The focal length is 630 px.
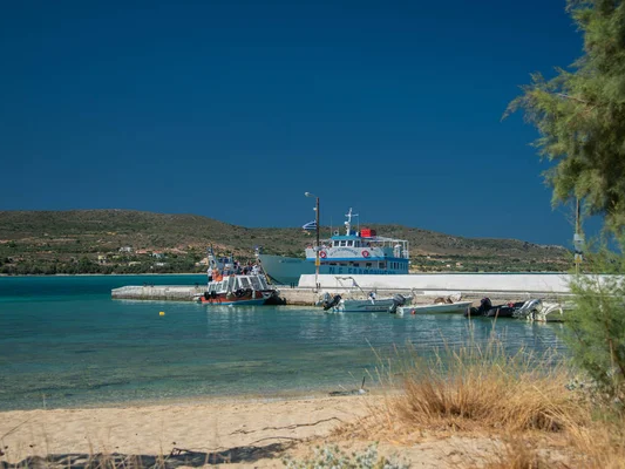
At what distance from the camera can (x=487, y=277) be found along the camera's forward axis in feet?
115

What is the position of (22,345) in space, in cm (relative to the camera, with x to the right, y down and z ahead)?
(-999, 382, 2196)

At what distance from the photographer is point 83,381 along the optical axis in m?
14.1

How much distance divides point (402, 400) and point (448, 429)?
644 mm

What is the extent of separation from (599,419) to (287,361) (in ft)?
39.8

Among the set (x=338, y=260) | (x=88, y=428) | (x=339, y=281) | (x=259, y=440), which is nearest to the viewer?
(x=259, y=440)

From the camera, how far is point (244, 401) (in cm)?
1097

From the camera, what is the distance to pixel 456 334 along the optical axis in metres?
22.1

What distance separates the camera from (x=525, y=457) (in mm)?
4465

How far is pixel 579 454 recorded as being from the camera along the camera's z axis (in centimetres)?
481

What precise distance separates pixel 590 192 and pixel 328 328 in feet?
67.7

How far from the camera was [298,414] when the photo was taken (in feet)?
29.5

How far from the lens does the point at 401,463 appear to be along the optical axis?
501 cm

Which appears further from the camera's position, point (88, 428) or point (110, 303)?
point (110, 303)

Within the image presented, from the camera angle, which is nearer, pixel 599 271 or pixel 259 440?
pixel 599 271

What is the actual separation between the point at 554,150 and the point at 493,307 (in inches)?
997

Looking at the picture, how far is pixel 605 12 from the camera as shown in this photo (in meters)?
6.14

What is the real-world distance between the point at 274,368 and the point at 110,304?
34.9 m

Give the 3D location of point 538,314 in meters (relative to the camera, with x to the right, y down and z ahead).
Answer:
(9.93, 3.52, 27.70)

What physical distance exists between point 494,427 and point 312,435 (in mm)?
2083

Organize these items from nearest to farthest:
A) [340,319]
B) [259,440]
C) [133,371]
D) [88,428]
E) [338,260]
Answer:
[259,440], [88,428], [133,371], [340,319], [338,260]

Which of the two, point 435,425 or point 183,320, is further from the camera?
point 183,320

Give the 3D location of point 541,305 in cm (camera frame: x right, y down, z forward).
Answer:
(1027, 319, 2835)
